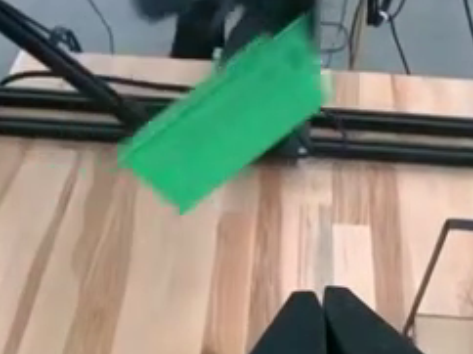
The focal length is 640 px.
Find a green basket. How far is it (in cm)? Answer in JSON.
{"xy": [257, 98], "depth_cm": 40.8}
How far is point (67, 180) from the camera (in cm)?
77.6
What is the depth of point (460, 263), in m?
0.71
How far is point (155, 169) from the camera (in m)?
0.41
